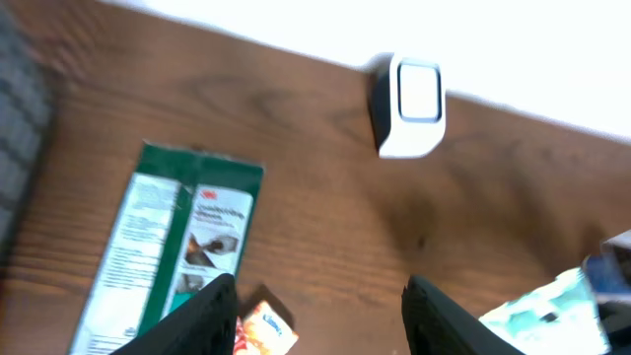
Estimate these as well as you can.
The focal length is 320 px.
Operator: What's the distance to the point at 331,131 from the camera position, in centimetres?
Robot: 45.9
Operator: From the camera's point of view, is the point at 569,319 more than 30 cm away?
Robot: no
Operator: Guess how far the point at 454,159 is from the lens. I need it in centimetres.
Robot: 51.9
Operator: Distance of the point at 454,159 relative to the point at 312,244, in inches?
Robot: 11.1
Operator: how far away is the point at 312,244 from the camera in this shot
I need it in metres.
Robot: 0.396
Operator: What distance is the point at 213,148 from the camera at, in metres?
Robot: 0.393
